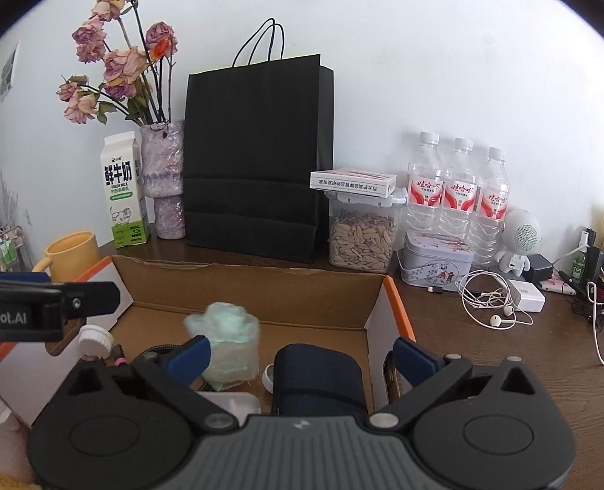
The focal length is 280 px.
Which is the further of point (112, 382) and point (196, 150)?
point (196, 150)

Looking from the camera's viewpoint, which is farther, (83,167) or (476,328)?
(83,167)

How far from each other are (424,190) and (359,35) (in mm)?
308

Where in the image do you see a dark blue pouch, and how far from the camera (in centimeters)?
(319, 377), 19.0 centimeters

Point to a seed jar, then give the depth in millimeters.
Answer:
(362, 233), 400 millimeters

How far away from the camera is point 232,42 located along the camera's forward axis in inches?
16.23

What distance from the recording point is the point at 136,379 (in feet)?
0.239

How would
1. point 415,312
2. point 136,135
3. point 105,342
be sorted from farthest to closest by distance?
point 136,135, point 415,312, point 105,342

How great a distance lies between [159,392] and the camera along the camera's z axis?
0.207 feet

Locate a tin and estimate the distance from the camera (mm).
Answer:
(433, 264), 371 mm

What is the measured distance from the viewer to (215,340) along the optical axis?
198 mm

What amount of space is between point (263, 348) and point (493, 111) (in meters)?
0.525

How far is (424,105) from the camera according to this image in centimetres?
38.7

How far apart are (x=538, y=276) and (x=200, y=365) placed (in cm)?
55.8

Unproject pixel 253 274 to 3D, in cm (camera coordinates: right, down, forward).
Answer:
(-5.0, 0.2, 27.8)

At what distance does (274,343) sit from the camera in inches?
10.90

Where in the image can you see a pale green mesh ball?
[231,342]

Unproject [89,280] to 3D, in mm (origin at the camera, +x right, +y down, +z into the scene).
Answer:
(-239, 9, 249)

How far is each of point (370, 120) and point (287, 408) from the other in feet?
1.505

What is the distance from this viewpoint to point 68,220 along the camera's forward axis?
0.811m

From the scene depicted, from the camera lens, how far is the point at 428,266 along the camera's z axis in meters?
0.372
